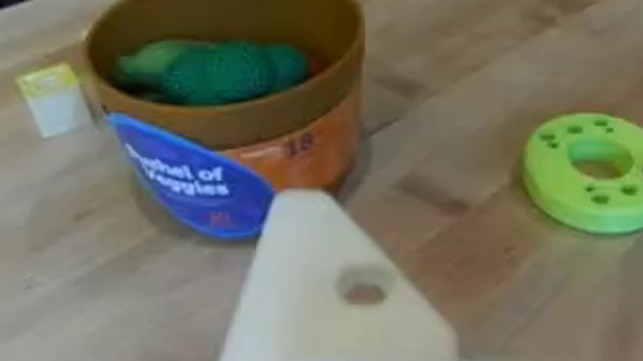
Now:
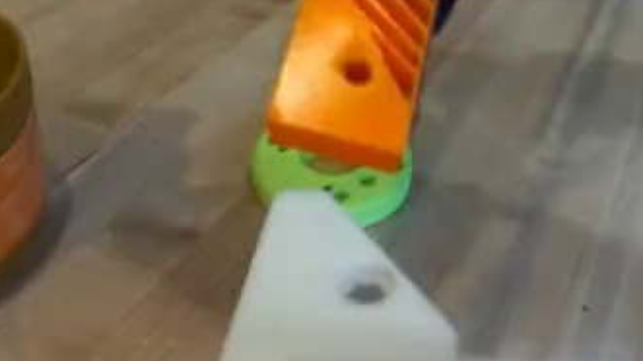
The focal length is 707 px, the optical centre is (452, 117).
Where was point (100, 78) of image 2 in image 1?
[407, 59]
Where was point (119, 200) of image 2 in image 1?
[408, 164]
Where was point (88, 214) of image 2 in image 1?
[383, 170]
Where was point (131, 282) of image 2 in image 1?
[408, 234]
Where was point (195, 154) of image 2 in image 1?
[474, 136]
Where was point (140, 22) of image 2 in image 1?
[446, 15]
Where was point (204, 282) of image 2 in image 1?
[467, 249]
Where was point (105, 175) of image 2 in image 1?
[400, 141]
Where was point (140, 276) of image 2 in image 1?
[416, 231]
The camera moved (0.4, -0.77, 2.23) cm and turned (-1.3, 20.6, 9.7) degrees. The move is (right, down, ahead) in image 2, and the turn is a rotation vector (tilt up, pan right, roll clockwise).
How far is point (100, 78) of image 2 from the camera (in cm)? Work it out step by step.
Match in image 1: (407, 59)
Lens distortion: small
Corrected for the turn = (407, 59) rotated by (1.3, -20.6, -9.7) degrees = (122, 69)
Shift in x = 122 − 100 = 22 px
Pixels from centre = 122 − 452 = -330 px
Depth = (focal length × move right − pixels from centre × move ahead) / shift = (707 × 0.4 − (-330) × 2.23) / 22 = (282.8 − (-735.9)) / 22 = 1018.7 / 22 = 46.3 cm
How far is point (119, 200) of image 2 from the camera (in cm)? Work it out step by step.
Match in image 1: (408, 164)
Lens distortion: small
Corrected for the turn = (408, 164) rotated by (1.3, -20.6, -9.7) degrees = (145, 182)
Shift in x = 145 − 119 = 26 px
Pixels from centre = 145 − 452 = -307 px
Depth = (focal length × move right − pixels from centre × move ahead) / shift = (707 × 0.4 − (-307) × 2.23) / 26 = (282.8 − (-684.61)) / 26 = 967.41 / 26 = 37.2 cm
